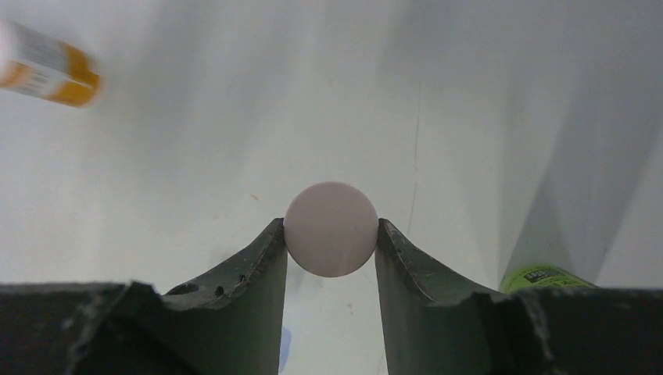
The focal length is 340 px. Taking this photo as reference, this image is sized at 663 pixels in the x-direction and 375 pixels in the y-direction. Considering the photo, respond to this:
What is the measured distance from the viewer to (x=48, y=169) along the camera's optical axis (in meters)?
0.31

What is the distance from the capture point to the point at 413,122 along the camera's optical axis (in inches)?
9.33

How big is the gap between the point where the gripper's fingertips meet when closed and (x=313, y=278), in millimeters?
113

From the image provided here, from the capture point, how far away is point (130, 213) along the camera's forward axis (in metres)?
0.29

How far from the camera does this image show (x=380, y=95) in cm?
24.3

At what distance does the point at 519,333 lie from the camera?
4.1cm

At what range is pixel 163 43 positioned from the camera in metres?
0.29

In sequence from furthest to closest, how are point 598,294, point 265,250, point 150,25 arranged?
1. point 150,25
2. point 265,250
3. point 598,294

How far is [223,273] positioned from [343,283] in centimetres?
16.8

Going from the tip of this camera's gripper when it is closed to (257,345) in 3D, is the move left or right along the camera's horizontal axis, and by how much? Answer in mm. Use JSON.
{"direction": "left", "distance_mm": 20}

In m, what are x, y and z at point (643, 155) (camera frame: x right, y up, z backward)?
(0.190, 0.021, -0.204)

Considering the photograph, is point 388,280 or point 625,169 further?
point 625,169

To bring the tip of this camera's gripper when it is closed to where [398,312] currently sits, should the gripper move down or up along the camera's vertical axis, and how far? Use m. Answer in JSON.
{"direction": "down", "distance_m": 0.019}

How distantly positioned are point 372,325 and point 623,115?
21.2 centimetres

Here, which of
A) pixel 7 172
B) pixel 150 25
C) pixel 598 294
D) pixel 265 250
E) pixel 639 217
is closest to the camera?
pixel 598 294

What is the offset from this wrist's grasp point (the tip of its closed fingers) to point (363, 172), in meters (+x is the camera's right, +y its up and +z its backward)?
(0.022, 0.029, -0.095)

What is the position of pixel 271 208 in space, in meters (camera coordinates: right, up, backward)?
(-0.048, -0.015, -0.260)

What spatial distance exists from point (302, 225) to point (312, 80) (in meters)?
0.16

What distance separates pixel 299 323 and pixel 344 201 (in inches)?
6.15

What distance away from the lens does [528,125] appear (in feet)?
0.72

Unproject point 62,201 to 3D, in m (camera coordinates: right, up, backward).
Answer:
(-0.251, -0.011, -0.306)

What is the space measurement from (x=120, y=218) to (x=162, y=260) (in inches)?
2.18

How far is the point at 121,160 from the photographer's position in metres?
0.29

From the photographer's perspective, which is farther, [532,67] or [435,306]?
[532,67]

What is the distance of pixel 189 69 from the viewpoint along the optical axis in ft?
0.92

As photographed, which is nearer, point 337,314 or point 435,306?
point 435,306

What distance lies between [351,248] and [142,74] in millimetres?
267
